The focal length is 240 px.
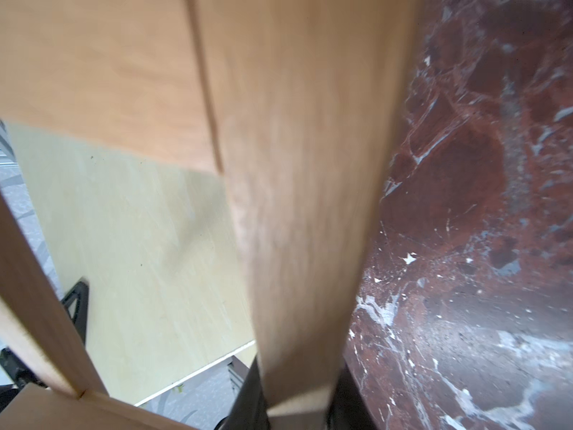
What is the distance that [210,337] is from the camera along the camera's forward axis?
0.775ft

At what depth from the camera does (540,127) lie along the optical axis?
5.94 inches

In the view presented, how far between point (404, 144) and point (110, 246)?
34.7 centimetres

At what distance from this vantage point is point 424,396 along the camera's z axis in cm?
25.0

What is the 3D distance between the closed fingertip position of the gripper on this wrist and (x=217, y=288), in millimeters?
160

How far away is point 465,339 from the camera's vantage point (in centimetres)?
20.9

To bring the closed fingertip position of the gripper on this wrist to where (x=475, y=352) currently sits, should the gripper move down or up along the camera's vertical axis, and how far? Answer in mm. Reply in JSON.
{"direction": "down", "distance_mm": 61}

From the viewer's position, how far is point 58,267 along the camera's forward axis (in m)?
0.351

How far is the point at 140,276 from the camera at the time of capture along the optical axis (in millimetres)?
278

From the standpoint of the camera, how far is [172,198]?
26.5 cm

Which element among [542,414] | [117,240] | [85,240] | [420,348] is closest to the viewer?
[542,414]

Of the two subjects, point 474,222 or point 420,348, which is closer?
point 474,222

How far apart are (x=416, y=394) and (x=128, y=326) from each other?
331 mm

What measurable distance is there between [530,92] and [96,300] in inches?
18.17

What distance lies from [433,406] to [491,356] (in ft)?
0.306

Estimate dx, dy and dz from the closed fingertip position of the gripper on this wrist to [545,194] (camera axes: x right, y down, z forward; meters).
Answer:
(0.169, -0.064, 0.059)

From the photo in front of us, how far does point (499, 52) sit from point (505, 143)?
58mm

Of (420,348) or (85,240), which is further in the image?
(85,240)

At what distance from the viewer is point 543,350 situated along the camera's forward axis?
0.167m

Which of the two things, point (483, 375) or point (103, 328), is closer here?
point (483, 375)

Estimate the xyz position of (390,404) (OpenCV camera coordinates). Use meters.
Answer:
(0.128, 0.217, 0.289)

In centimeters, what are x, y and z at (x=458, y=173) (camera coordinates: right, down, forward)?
(14.1, -3.2, 19.3)

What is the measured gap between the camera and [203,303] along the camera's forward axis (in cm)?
24.2

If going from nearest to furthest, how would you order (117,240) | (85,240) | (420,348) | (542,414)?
(542,414), (420,348), (117,240), (85,240)

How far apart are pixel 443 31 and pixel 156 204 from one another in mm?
306

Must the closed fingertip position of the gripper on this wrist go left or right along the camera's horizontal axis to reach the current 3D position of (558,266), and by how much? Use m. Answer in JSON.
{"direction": "right", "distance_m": 0.178}

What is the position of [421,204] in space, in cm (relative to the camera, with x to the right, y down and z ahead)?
(12.6, -0.9, 22.1)
